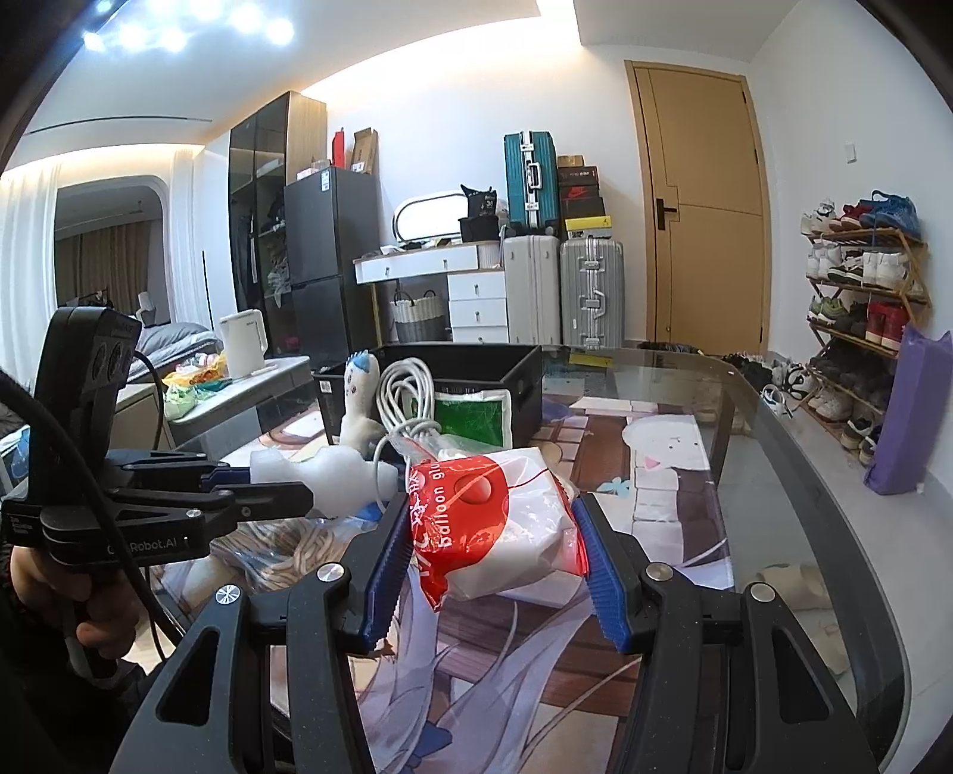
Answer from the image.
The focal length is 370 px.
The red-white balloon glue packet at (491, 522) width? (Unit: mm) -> About 48 mm
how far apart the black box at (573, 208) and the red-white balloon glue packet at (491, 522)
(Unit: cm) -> About 210.2 cm
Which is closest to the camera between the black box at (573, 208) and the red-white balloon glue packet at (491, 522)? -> The red-white balloon glue packet
